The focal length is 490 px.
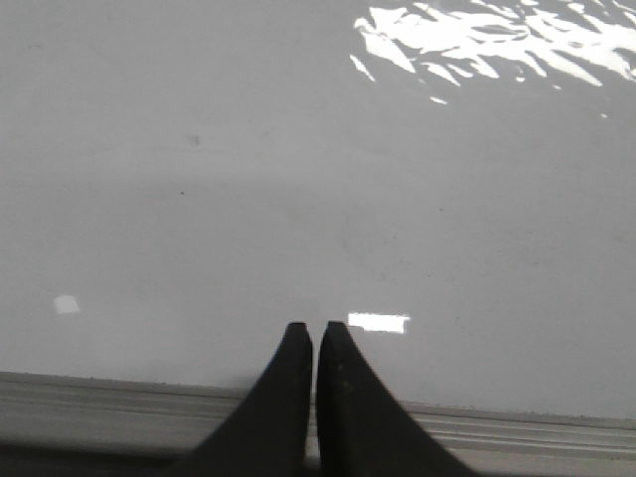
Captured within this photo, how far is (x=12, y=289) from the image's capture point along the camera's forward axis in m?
0.157

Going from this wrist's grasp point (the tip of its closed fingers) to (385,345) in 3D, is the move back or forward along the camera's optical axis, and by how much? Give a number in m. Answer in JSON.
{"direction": "forward", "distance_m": 0.036}

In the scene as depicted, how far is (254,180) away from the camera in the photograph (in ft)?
0.522

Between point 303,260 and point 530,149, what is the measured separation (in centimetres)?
8.1

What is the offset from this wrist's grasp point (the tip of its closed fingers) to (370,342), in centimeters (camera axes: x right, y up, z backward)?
(1.6, -0.6, -3.7)

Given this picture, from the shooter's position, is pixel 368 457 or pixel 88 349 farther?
pixel 88 349

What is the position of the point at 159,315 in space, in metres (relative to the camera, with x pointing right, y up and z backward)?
(-0.050, -0.031, -0.155)

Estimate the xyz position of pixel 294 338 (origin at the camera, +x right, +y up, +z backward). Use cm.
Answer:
(-0.5, -2.5, -10.2)

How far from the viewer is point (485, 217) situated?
0.509ft

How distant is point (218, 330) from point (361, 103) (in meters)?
0.086

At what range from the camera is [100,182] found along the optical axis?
0.160 metres

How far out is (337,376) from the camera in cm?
8.8

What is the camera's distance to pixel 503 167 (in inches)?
6.17

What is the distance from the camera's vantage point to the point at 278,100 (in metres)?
0.161

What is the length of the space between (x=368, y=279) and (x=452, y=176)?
0.043 metres

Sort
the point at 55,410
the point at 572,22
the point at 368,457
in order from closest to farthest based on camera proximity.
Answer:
the point at 368,457
the point at 55,410
the point at 572,22

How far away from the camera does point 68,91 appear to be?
16.3 cm

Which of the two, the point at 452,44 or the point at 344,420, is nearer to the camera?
the point at 344,420

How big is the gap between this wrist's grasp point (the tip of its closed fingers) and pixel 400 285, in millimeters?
48

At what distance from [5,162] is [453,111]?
14.7 centimetres

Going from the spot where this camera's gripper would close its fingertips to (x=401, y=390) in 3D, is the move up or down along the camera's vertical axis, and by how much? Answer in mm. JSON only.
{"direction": "down", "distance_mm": 19}

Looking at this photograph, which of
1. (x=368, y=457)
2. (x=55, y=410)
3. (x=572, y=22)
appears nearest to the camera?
(x=368, y=457)

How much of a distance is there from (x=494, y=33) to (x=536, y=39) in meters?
0.014

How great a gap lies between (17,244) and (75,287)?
0.024m

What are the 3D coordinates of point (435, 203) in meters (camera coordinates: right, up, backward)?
(0.037, 0.005, -0.156)

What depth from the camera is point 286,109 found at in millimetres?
161
